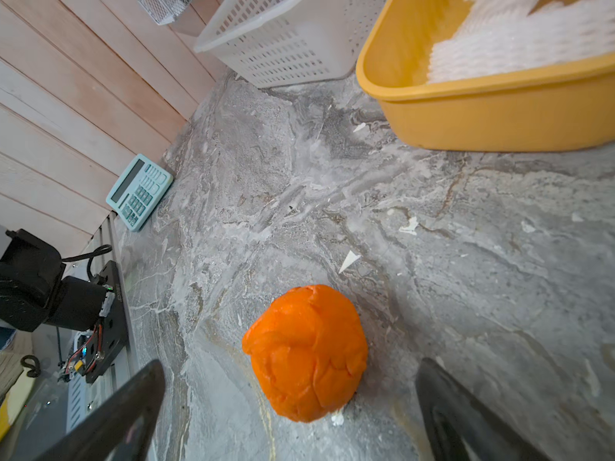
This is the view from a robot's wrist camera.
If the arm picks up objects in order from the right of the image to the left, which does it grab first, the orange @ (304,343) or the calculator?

the orange

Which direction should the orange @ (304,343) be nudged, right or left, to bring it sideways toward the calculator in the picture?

left

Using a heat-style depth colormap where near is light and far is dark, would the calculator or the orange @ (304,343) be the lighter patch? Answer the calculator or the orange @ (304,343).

the orange

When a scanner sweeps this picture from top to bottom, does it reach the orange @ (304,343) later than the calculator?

yes

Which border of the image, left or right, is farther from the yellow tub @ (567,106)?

left

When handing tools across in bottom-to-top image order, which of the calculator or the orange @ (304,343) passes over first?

the orange

